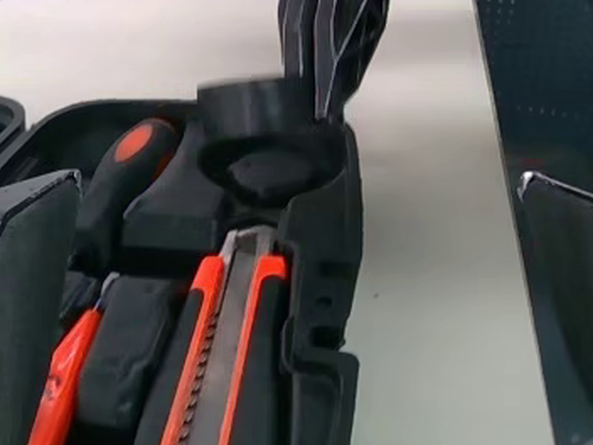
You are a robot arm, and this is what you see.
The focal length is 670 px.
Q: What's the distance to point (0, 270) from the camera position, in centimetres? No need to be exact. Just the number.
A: 7
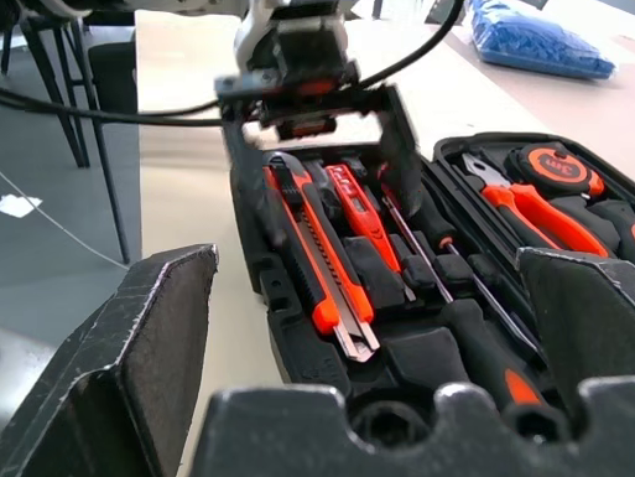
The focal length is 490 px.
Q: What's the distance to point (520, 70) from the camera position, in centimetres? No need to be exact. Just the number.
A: 60
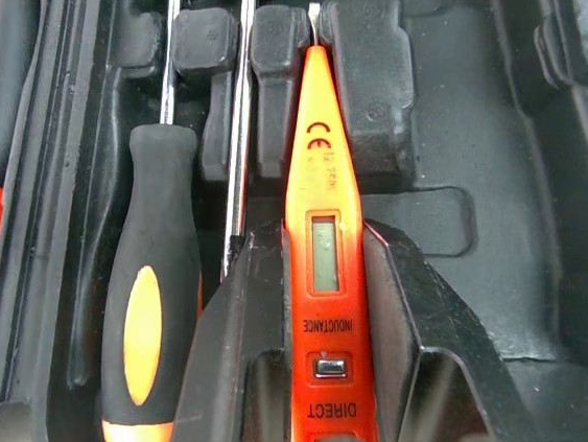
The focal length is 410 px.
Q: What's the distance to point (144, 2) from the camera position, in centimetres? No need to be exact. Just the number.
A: 12
